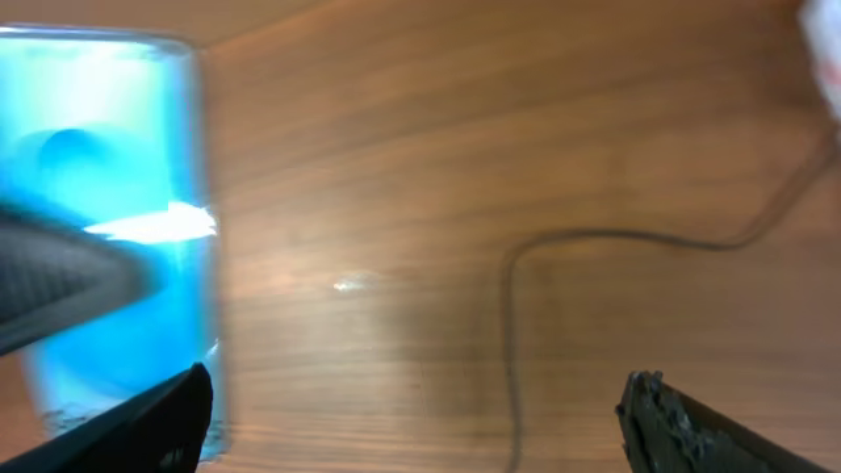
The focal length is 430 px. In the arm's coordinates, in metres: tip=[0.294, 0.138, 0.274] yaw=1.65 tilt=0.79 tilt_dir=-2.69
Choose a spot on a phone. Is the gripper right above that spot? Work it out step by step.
Phone: pixel (145, 340)
Going straight down, the gripper lands at: (539, 373)
Offset right in the picture ≈ -0.096 m
Offset up in the picture ≈ 0.013 m
Picture right, in the arm's axes = (cos(yaw), sin(yaw)) = (cos(1.65), sin(1.65)) = (-0.079, 0.997)
Picture up, in the arm's axes = (-sin(yaw), cos(yaw)) = (-0.997, -0.079)
Move = offset right * picture right + offset up * picture up = -0.096 * (-0.079, 0.997) + 0.013 * (-0.997, -0.079) = (-0.005, -0.097) m
New position = tip + move = (0.294, 0.138) + (-0.005, -0.097) = (0.289, 0.041) m
Length of the move = sqrt((-0.005)^2 + (-0.097)^2) = 0.097 m
Lined up (within 0.02 m)? 0.097 >= 0.02, so no
